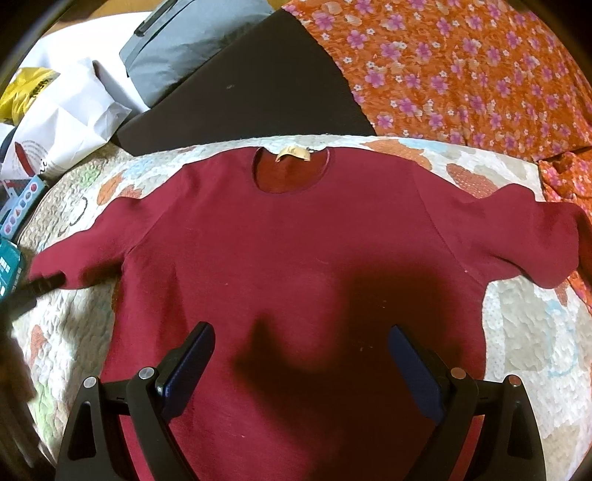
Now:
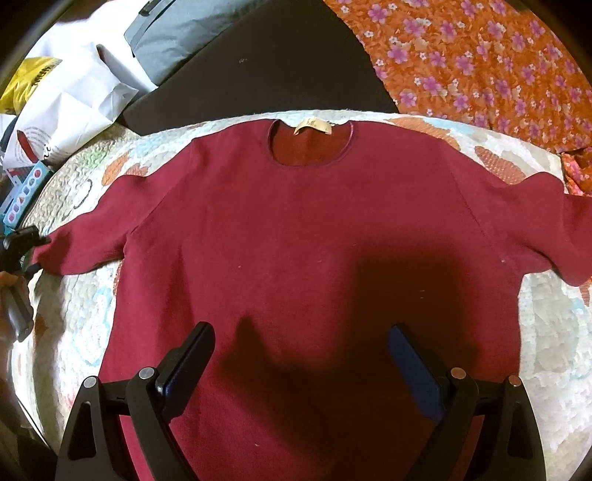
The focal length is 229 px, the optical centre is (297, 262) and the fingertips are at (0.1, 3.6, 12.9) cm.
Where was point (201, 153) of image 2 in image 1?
[191, 179]
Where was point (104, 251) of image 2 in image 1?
[102, 269]
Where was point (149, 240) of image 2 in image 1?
[145, 259]
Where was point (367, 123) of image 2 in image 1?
[343, 149]
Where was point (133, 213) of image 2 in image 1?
[130, 234]
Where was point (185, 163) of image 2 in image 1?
[176, 188]
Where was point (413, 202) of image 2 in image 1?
[381, 222]
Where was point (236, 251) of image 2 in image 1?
[224, 270]
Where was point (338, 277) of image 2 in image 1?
[313, 289]
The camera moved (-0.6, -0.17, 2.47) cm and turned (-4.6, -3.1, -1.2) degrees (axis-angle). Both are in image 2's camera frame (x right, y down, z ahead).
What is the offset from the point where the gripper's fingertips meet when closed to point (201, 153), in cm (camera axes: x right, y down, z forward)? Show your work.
Same point in image 1: (191, 179)
Lens distortion: too large to triangulate
Estimated depth ≈ 24.5 cm
Right of the camera ≈ -12.0 cm
Down from the camera ≈ -13.7 cm
Offset = (right, down, depth) - fingertips = (-12.0, -13.7, 24.5) - (0.1, 3.6, 12.9) = (-12.1, -17.3, 11.6) cm
Would closing now pinch that exact spot? no
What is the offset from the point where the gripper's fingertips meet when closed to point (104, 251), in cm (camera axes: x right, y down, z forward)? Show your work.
Same point in image 1: (102, 269)
Lens distortion: too large to triangulate
Estimated depth ≈ 20.3 cm
Right of the camera ≈ -23.3 cm
Down from the camera ≈ -1.3 cm
Offset = (right, down, depth) - fingertips = (-23.3, -1.3, 20.3) - (0.1, 3.6, 12.9) = (-23.4, -4.9, 7.4) cm
Would closing now pinch that exact spot? no
